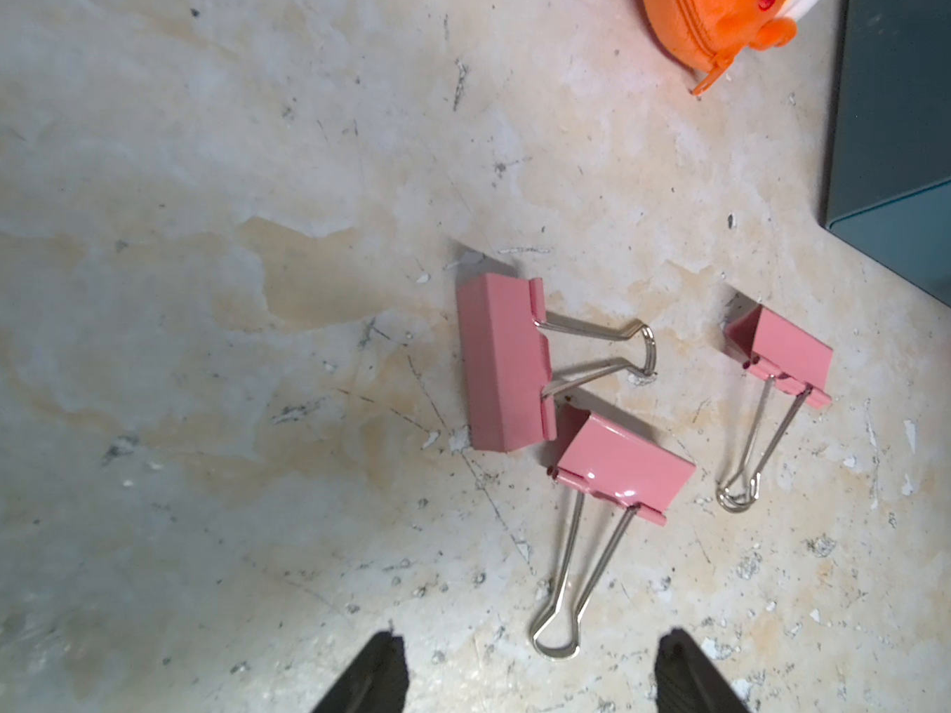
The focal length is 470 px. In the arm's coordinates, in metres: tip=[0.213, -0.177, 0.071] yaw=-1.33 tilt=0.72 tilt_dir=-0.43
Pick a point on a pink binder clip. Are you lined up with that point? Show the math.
Pink binder clip: pixel (501, 303)
Spot straight below the gripper: (447, 569)
Offset right in the image ≈ 0.010 m
Offset up in the image ≈ 0.077 m
Image right, in the arm's axes = (cos(yaw), sin(yaw)) = (cos(-1.33), sin(-1.33)) = (0.238, -0.971)
Image up, in the arm's axes = (-sin(yaw), cos(yaw)) = (0.971, 0.238)
Move = offset right * image right + offset up * image up = 0.010 * (0.238, -0.971) + 0.077 * (0.971, 0.238) = (0.077, 0.009) m
New position = tip + move = (0.213, -0.177) + (0.077, 0.009) = (0.290, -0.168) m
Length of the move = sqrt(0.077^2 + 0.009^2) = 0.078 m
Lined up (within 0.02 m)? 0.078 >= 0.02, so no
